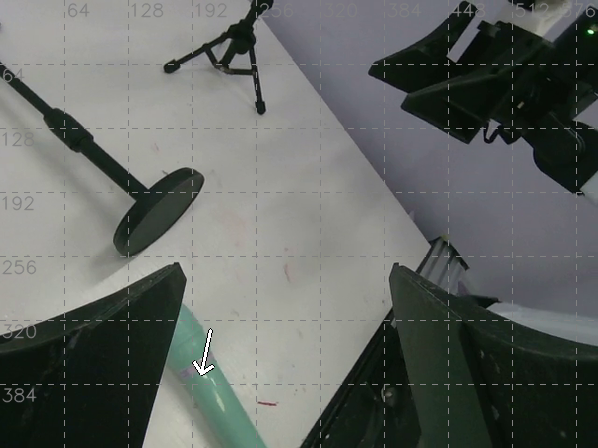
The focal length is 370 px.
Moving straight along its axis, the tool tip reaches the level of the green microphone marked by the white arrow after 1.3 inches.
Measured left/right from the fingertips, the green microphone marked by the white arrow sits 3.4 inches to the left.
